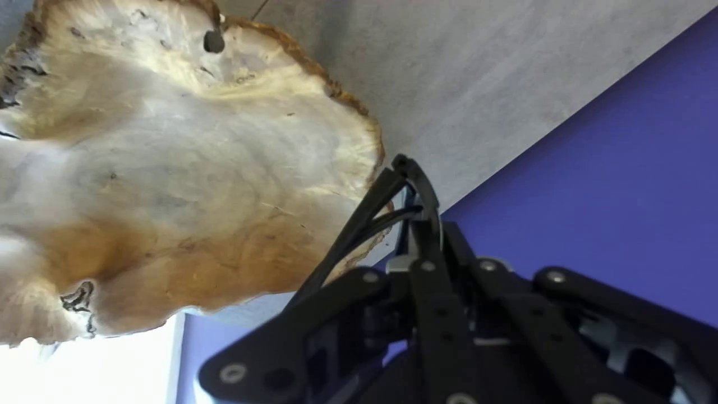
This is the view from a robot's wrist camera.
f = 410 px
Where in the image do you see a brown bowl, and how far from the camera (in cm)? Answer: <168, 174>, 27.4 cm
